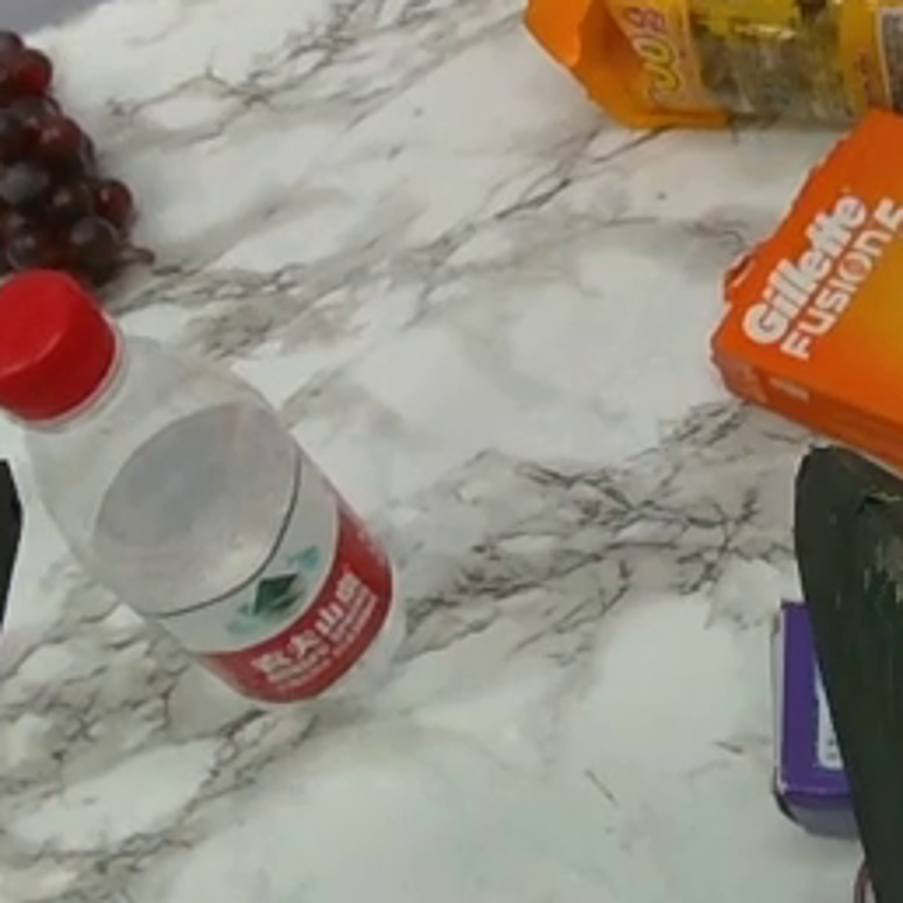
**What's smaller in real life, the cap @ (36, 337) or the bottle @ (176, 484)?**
the cap

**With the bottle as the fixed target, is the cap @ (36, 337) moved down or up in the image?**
down

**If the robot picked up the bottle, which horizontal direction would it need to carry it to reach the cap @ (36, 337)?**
left

